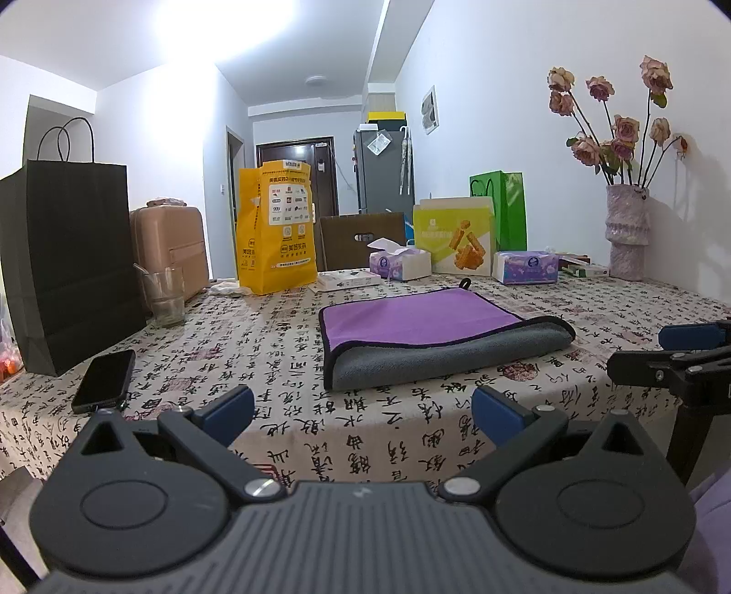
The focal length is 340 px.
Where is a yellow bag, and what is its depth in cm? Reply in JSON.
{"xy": [277, 229], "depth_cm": 74.8}
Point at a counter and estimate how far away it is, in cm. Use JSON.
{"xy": [457, 439], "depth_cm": 27.2}
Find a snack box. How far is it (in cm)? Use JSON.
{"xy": [455, 238], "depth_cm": 83.0}
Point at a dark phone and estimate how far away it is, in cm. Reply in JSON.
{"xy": [104, 380], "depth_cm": 32.5}
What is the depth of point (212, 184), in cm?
295.9
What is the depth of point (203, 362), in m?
0.41
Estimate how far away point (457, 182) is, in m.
2.18
